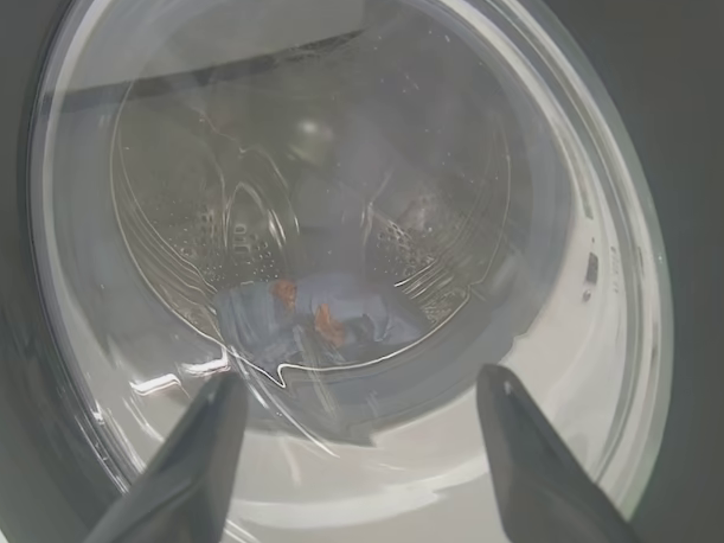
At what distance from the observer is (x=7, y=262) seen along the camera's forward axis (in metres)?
0.33

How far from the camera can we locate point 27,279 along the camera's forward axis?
332 millimetres

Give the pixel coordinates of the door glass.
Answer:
(319, 307)

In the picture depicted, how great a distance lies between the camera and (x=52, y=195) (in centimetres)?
32.5

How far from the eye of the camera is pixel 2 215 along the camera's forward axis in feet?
1.04

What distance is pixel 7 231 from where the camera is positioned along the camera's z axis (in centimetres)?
32.2

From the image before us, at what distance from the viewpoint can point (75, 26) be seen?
0.961ft

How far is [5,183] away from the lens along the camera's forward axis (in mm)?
314
